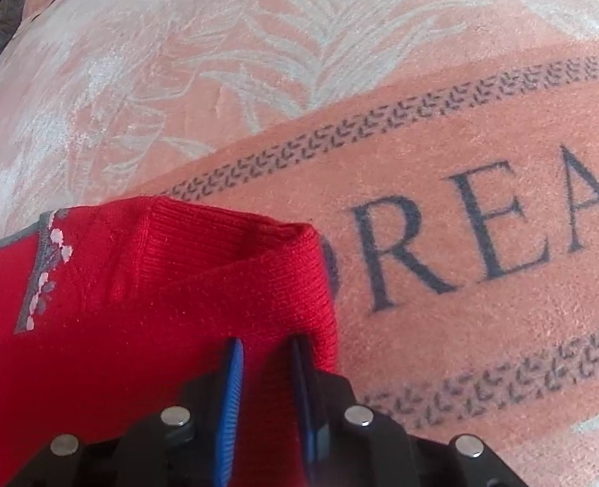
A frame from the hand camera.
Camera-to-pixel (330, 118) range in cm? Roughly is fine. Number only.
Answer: 15
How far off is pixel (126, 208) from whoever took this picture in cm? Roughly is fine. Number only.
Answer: 17
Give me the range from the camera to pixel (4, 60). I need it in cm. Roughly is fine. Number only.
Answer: 65
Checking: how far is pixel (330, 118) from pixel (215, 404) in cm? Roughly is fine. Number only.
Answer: 13
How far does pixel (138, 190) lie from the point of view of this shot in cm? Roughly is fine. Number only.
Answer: 19
